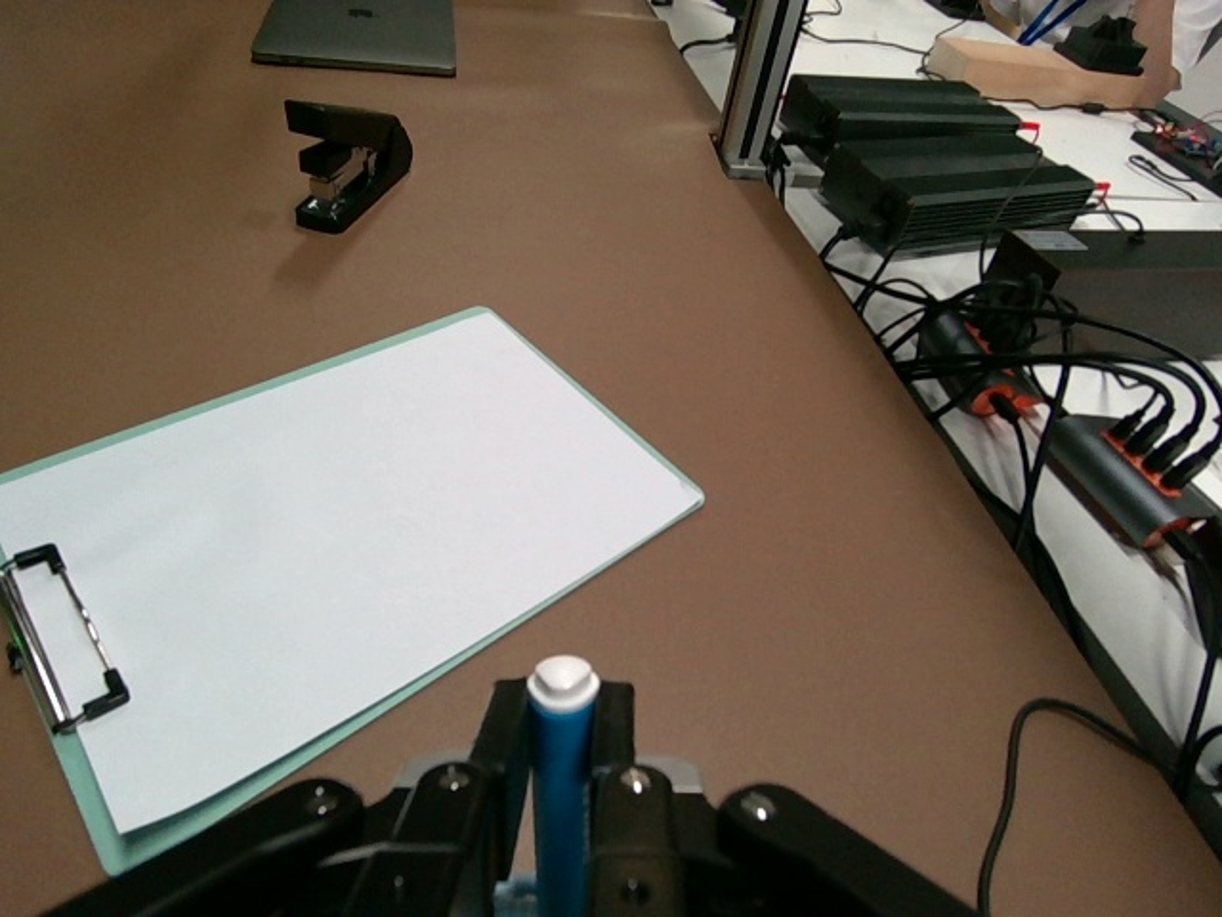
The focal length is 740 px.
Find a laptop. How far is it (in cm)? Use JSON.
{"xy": [401, 37], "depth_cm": 85.5}
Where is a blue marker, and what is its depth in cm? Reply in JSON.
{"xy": [562, 688], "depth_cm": 14.3}
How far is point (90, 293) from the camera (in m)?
0.472
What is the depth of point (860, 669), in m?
0.357
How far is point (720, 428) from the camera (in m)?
0.466
